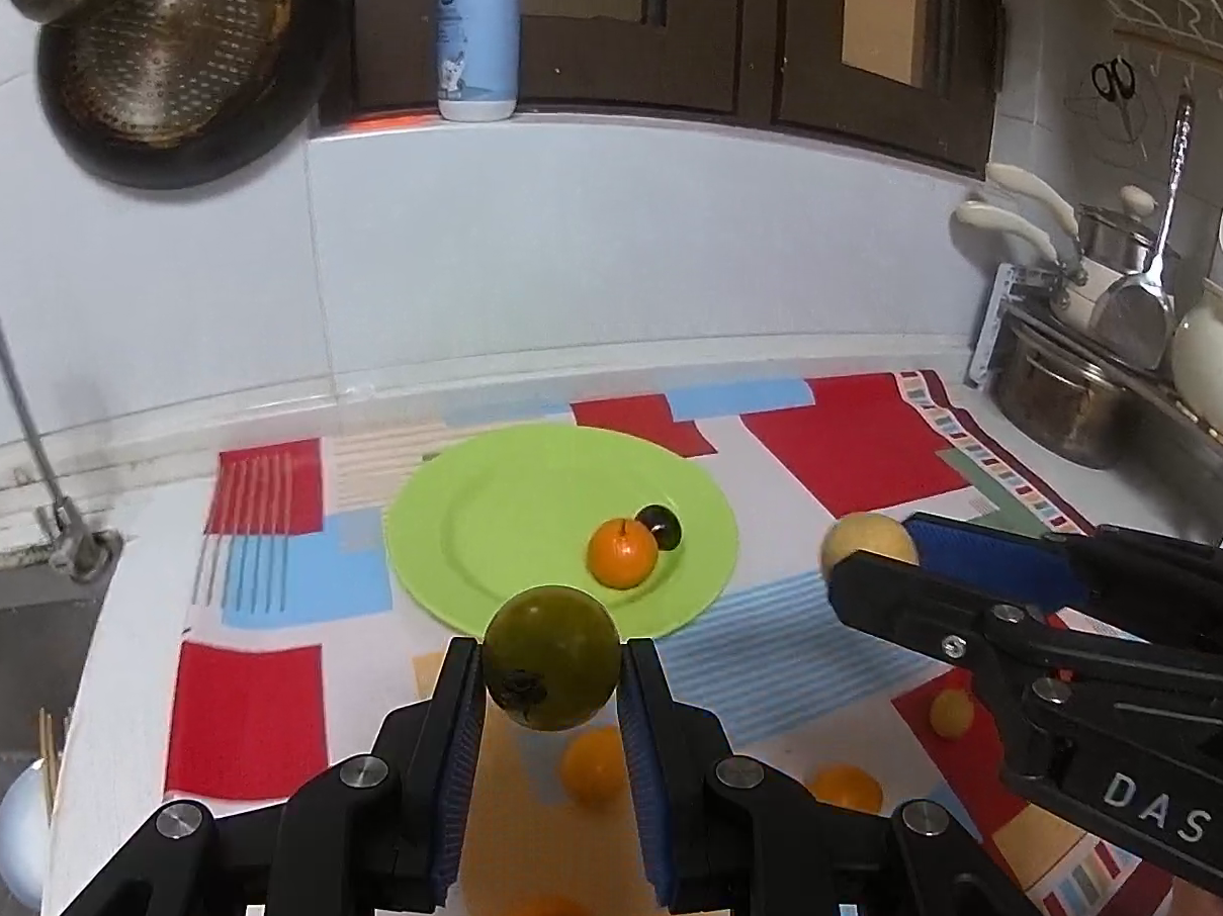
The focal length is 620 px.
Q1. Pulled directly away from the camera, would the round green fruit @ [550, 667] lead the way ahead of the small dark fruit @ [663, 526]?
A1. no

Q2. If the soap bottle @ [477, 14] were pushed straight away from the small dark fruit @ [663, 526], which way would it move from the camera's view, left or right?
A2. left

Q3. If both were identical tools, which would look larger to this wrist camera, the round green fruit @ [550, 667] or the soap bottle @ [477, 14]?
A3. the round green fruit

Q4. In image terms, which way, right or left, should the gripper shift to go from the small dark fruit @ [663, 526] over to the soap bottle @ [477, 14]?
A4. left

